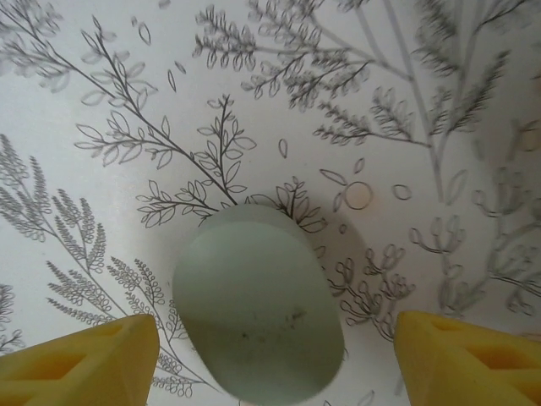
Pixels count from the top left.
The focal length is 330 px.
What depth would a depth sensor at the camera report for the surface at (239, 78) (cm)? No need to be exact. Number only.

9

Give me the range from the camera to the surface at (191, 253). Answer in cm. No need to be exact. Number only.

8

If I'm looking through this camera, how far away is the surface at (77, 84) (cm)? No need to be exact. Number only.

9

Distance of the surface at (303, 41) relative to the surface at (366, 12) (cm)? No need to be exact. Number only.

2

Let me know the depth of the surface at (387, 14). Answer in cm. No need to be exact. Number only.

9

